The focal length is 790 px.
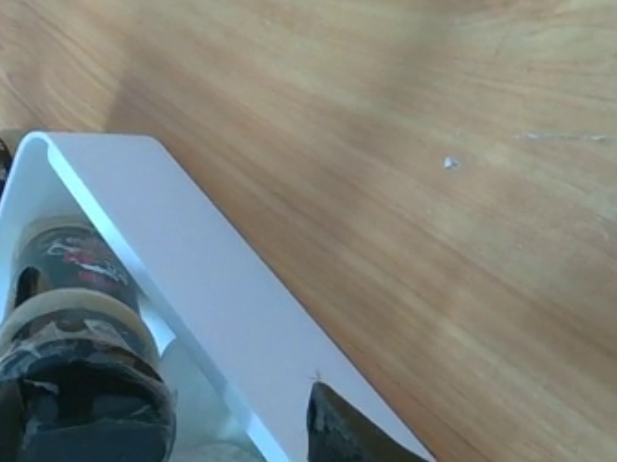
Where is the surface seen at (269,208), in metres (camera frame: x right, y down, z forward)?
(-0.011, -0.006, 0.216)

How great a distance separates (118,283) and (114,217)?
17 millimetres

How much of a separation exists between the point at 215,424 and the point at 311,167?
0.076 meters

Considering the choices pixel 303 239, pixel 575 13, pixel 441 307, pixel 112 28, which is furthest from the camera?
pixel 112 28

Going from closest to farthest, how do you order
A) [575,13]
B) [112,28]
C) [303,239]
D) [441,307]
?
[575,13], [441,307], [303,239], [112,28]

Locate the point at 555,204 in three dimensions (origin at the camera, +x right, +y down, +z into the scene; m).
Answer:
(0.049, -0.005, 0.168)

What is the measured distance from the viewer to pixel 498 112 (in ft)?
0.573

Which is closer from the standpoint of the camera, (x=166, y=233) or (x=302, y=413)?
(x=302, y=413)

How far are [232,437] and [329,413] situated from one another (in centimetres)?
10.6

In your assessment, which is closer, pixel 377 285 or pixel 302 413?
pixel 302 413

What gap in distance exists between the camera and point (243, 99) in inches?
8.63

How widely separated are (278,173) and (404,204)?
0.130 feet

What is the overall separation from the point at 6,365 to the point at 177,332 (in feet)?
0.141

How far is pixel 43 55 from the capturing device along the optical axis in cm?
27.9

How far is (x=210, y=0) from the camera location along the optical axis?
22.5cm

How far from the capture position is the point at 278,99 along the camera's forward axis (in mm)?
212

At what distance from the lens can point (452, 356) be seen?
184 millimetres

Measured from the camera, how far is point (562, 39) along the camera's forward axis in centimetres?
16.6

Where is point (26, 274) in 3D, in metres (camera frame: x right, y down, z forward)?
(-0.076, 0.011, 0.206)

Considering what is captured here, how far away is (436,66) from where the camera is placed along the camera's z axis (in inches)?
7.20

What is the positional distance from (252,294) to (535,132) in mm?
76

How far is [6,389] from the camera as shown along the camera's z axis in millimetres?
129

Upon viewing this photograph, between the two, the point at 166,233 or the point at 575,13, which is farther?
the point at 166,233
